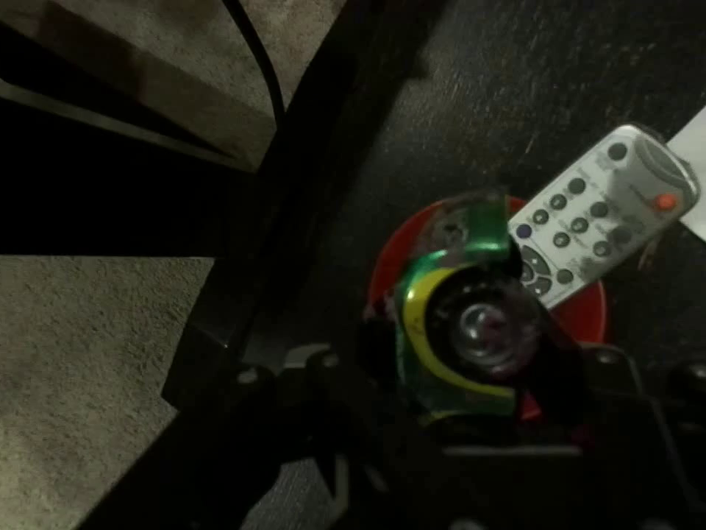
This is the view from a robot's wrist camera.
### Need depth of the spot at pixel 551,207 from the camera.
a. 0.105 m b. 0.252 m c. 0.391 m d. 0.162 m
b

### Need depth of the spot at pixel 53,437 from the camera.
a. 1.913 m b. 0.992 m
b

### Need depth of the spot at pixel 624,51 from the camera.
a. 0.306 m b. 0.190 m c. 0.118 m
a

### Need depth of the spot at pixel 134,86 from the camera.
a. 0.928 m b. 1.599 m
a

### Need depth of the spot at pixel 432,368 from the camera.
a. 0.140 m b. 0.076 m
a

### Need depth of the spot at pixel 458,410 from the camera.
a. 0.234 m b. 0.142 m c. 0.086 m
b

